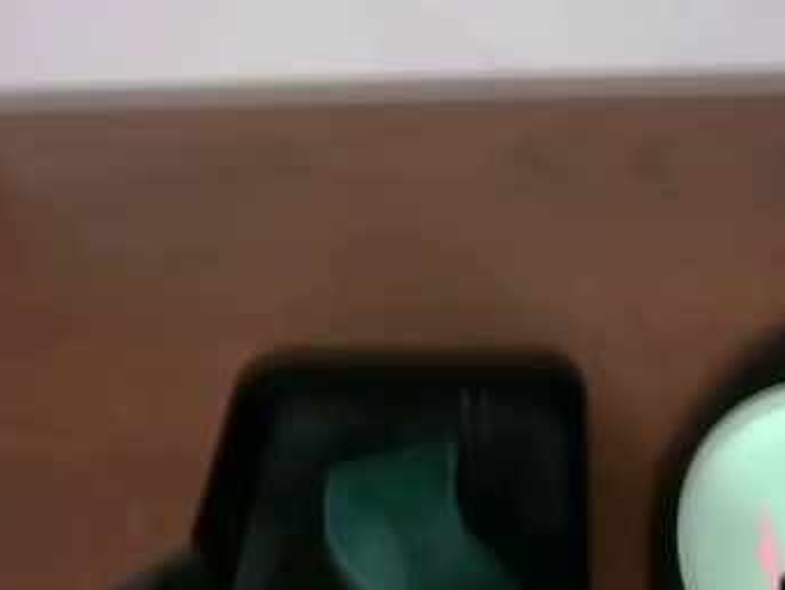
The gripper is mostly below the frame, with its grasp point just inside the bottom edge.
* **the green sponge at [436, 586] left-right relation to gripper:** Left
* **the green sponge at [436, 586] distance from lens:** 338 mm
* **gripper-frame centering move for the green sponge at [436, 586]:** Left 29 mm / down 183 mm
